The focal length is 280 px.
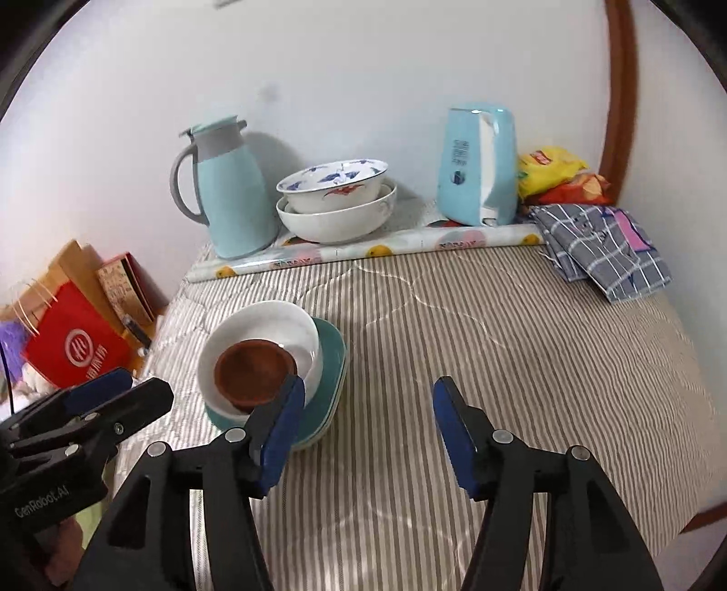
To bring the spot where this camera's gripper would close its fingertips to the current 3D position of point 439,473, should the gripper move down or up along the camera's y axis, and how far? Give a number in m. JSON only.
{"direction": "down", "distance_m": 0.104}

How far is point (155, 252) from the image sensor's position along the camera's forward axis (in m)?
0.556

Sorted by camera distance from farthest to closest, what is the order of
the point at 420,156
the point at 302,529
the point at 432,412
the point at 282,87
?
the point at 420,156
the point at 282,87
the point at 432,412
the point at 302,529

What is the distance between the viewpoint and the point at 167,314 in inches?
14.92

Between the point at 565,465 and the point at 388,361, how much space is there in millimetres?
234

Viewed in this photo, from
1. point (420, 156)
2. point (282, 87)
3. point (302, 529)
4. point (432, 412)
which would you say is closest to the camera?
point (302, 529)

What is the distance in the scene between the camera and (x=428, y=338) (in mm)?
304

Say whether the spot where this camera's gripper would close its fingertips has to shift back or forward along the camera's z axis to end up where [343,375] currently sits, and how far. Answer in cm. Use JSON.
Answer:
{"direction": "forward", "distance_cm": 11.9}

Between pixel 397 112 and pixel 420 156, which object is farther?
pixel 420 156

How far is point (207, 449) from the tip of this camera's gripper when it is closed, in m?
0.080

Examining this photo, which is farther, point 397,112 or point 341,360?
point 397,112

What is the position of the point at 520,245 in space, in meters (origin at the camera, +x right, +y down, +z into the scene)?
(0.248, -0.104, 0.400)

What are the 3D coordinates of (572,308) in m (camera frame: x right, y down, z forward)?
(0.279, -0.002, 0.309)

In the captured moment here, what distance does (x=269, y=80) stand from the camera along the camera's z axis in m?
0.342

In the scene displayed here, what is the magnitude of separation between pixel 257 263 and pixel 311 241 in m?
0.090

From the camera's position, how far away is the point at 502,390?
252mm

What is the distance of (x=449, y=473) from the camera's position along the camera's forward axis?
0.204 meters

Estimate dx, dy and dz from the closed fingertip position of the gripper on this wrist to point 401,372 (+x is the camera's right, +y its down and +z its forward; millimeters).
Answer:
(32, 28, 152)

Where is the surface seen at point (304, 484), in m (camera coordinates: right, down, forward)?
(-0.057, 0.156, 0.209)

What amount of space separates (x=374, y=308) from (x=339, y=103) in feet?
1.215

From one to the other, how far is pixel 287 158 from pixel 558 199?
52.1 centimetres

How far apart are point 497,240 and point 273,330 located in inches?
13.37

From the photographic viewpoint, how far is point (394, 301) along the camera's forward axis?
1.140ft

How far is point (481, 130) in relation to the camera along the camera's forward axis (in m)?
0.322

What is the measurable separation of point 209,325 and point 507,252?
46.1 centimetres

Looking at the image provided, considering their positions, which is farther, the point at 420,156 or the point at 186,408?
the point at 420,156

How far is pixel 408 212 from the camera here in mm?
495
